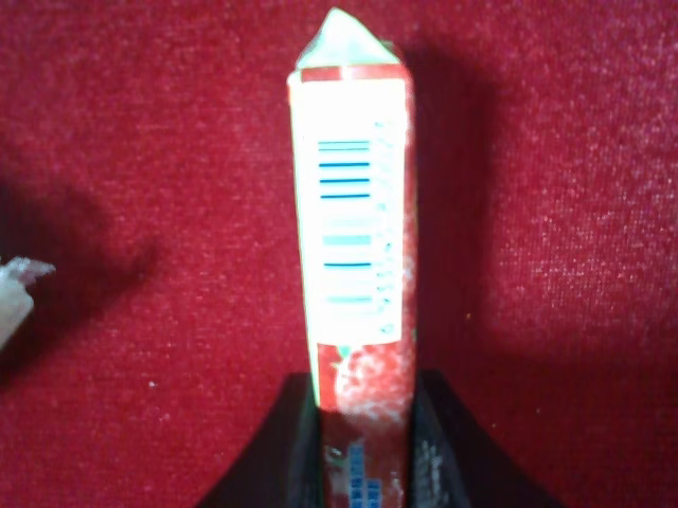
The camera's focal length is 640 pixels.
**Question:** I'm trying to figure out if the box near x=350, y=234 or the spot at x=19, y=104 is closer to the camera. Which?
**Answer:** box near x=350, y=234

**Question:** What is the Euclidean distance between the box near x=350, y=234 and the spot at x=418, y=61? In m, please. A rough figure will do. Leave out the unit.
**Answer:** 0.04

**Question:** What's farther from the viewpoint: the spot at x=241, y=28 or the spot at x=291, y=348?
**Answer:** spot at x=291, y=348

**Question:** What's the depth to the spot at x=306, y=365? In m, please. A rough figure will do. Leave out the unit.
**Answer:** 0.14

